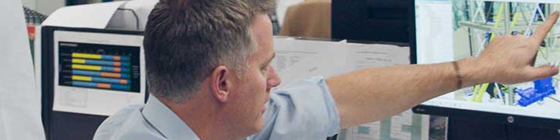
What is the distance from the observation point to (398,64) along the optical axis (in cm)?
229

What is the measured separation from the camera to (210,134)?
5.20ft

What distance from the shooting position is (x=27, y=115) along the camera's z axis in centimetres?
92

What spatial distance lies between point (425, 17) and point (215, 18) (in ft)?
2.39

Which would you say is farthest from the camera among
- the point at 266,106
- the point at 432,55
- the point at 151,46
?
the point at 432,55

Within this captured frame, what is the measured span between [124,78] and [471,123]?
0.86m

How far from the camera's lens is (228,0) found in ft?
5.08

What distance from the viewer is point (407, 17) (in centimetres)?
240

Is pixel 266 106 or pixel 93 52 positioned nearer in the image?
pixel 266 106

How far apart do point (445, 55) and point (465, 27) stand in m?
0.07

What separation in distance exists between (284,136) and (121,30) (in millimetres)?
896

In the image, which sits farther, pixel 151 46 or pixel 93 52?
pixel 93 52

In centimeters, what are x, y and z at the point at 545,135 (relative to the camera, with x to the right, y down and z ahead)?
(53, 13, 223)

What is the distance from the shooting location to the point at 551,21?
1.98m

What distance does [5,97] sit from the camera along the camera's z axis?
90cm

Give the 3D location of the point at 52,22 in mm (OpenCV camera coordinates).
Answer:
(-577, -121, 2725)

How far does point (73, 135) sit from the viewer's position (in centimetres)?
279

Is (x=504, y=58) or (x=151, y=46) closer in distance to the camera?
(x=151, y=46)

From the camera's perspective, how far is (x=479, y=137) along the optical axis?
2.30 m

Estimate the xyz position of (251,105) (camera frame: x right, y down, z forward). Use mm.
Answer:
(-42, 52, 1581)

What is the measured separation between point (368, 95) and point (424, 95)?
97mm

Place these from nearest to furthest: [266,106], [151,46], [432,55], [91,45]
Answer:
[151,46], [266,106], [432,55], [91,45]

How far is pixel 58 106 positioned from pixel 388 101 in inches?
46.0
